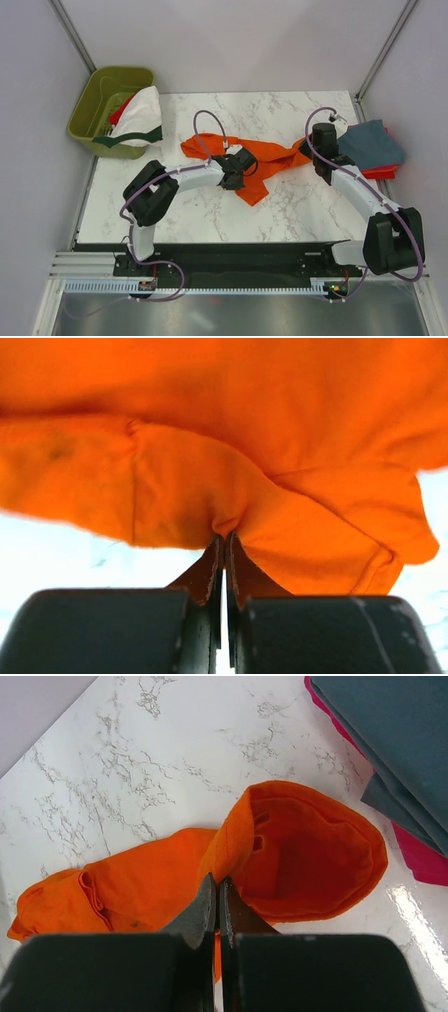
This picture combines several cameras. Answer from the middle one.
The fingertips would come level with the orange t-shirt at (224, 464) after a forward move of 17 mm.
